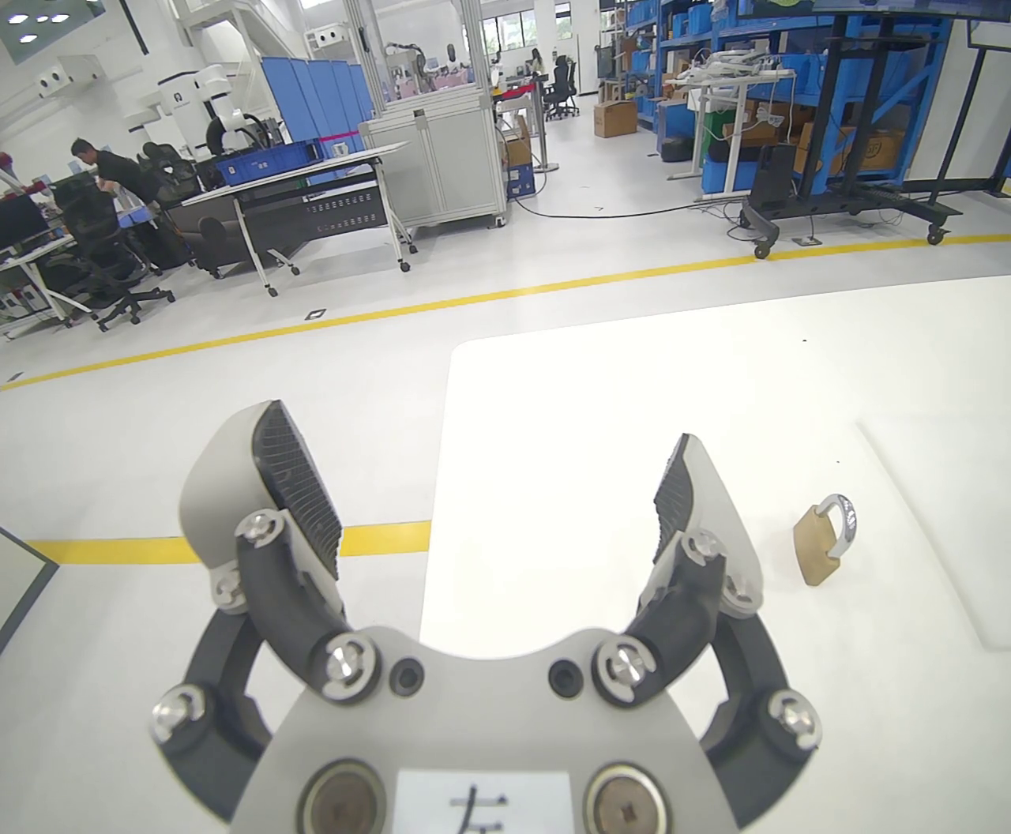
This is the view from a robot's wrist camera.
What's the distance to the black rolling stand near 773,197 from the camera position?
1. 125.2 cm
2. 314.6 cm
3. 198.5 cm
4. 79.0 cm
3.
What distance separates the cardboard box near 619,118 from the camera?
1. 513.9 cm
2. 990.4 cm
1.
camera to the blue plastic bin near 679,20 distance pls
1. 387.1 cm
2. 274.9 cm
1.
